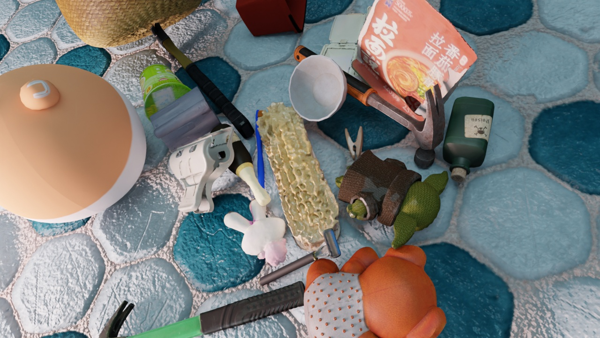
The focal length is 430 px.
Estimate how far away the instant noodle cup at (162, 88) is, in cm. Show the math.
Opposite edges: (147, 117), (189, 87)
Actual size across the view ≈ 10.2 cm
Apparent size = √((189 - 147)² + (117 - 87)²) = 52 px
Distance = focal length × actual size / apparent size = 430 × 10.2 / 52 = 84.3 cm
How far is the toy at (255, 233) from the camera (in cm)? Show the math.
Opposite edges: (235, 212), (273, 266)
Actual size across the view ≈ 10.3 cm
Apparent size = √((273 - 235)² + (266 - 212)²) = 66 px
Distance = focal length × actual size / apparent size = 430 × 10.3 / 66 = 67.1 cm
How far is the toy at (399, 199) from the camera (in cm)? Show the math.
Opposite edges: (335, 180), (439, 209)
Actual size across the view ≈ 15.9 cm
Apparent size = √((439 - 335)² + (209 - 180)²) = 108 px
Distance = focal length × actual size / apparent size = 430 × 15.9 / 108 = 63.3 cm
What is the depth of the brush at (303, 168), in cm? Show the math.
Opposite edges: (267, 107), (323, 242)
Actual size across the view ≈ 23.7 cm
Apparent size = √((323 - 267)² + (242 - 107)²) = 146 px
Distance = focal length × actual size / apparent size = 430 × 23.7 / 146 = 69.8 cm
